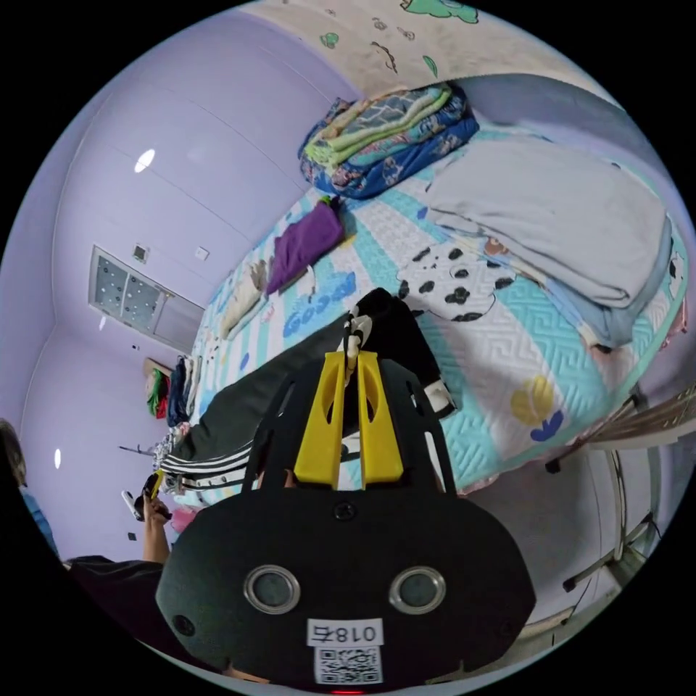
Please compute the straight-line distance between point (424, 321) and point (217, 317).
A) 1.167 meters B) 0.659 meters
A

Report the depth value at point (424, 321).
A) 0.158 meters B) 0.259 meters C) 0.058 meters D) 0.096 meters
B

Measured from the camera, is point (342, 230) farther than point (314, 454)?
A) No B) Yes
B

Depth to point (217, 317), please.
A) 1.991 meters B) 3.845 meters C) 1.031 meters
C

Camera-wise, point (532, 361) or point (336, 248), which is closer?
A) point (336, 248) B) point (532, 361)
B

